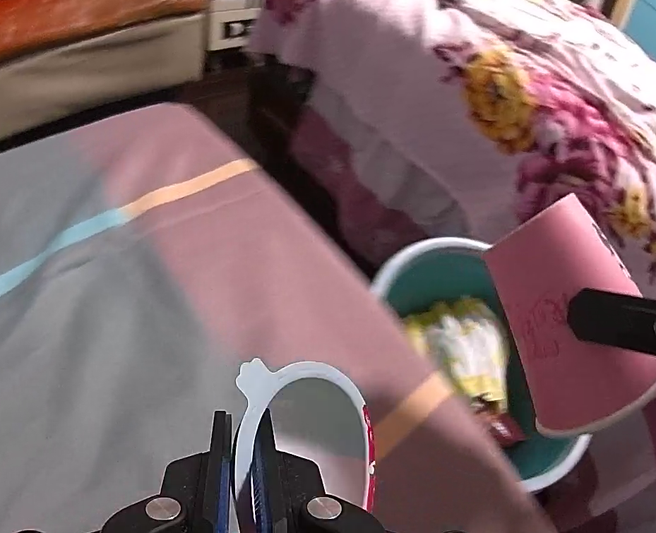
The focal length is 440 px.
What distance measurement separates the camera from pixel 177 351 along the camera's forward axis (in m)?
0.214

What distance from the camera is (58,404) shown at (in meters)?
0.179

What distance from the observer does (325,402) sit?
141 mm

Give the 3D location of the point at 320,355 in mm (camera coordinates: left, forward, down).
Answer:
(3, 234, 48)

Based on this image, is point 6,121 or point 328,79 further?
point 6,121

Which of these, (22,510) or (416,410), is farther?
(416,410)

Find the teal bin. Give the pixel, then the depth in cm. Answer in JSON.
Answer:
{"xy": [419, 281], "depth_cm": 41.3}

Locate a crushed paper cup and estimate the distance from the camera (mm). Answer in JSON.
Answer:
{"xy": [306, 423], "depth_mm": 140}

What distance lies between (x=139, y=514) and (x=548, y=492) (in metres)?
0.689

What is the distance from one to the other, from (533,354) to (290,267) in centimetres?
15.8

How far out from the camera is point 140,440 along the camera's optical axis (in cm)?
18.0

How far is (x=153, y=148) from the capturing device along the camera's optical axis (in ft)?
1.042

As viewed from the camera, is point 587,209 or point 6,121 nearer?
point 587,209

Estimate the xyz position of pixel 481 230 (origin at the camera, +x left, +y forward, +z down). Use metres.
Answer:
(-0.188, 0.506, -0.046)

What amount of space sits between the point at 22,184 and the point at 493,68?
49.9 centimetres

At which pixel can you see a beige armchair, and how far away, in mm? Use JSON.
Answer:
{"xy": [2, 34], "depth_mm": 664}

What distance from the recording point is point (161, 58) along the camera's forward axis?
975 mm

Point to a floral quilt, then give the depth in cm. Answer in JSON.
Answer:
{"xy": [566, 105], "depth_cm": 41.8}

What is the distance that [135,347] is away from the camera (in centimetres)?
20.9

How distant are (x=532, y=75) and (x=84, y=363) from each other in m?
0.533

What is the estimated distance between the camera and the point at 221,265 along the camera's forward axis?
256 millimetres
